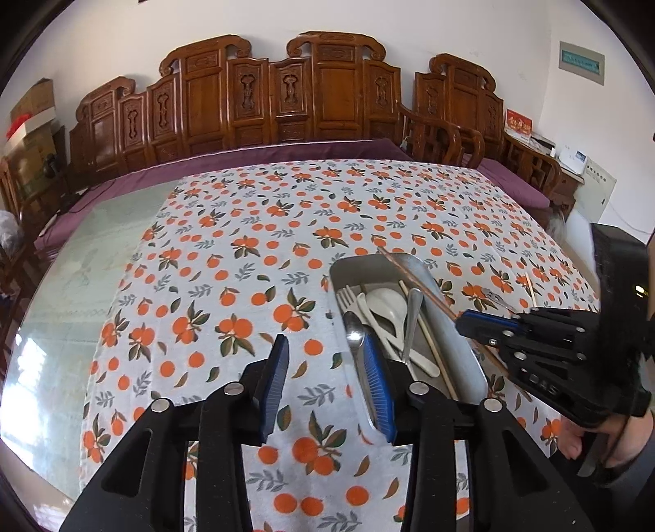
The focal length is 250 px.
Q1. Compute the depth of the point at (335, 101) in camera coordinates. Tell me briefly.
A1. 107.7 centimeters or so.

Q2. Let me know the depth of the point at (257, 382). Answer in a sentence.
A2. It's roughly 8.8 centimeters from the lens.

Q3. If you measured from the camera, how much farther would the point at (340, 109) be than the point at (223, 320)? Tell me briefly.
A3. by 80.7 centimeters

